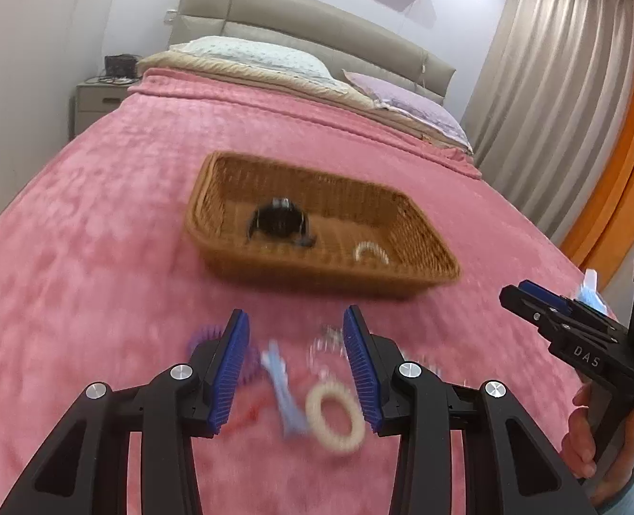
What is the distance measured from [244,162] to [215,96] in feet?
2.06

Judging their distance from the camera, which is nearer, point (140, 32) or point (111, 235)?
point (111, 235)

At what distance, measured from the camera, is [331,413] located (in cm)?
19.7

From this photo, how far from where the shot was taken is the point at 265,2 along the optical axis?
45.36 inches

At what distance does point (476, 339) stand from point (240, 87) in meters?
1.08

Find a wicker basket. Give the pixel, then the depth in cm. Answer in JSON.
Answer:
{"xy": [416, 232], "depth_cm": 37.9}

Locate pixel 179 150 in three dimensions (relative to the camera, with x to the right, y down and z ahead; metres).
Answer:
(-0.234, -0.183, 0.441)

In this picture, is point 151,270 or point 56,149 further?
point 56,149

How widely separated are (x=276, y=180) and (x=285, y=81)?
88.9 centimetres

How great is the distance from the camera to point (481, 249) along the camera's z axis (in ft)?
1.83

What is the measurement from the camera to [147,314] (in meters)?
0.20

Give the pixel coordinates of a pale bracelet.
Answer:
(371, 252)

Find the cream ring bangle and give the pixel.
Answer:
(335,421)

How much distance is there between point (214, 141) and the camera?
20.47 inches

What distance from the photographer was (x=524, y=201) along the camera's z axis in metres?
1.65

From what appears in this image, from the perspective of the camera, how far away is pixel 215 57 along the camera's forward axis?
90.9 cm

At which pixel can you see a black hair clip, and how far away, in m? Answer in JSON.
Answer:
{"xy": [275, 223], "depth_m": 0.290}

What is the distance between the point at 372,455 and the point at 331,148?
69.2cm

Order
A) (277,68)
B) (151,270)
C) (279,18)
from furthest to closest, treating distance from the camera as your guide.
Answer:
(279,18), (277,68), (151,270)

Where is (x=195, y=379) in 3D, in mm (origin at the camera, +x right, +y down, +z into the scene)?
(-33, 35, 72)

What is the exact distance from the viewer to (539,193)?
1.52m
